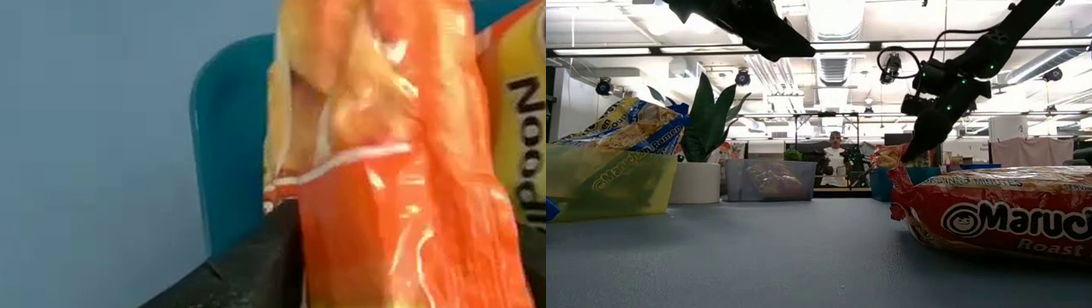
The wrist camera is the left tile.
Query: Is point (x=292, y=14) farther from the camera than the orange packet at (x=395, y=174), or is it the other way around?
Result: Point (x=292, y=14).
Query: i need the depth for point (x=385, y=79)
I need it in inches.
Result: 3.2 in.
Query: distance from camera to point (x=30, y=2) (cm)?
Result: 24.0 cm.
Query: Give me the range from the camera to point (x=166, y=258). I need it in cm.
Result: 19.4 cm.
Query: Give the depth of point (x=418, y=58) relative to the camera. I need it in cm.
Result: 8.3 cm.
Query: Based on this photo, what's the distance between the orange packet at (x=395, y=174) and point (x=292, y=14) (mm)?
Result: 47 mm.
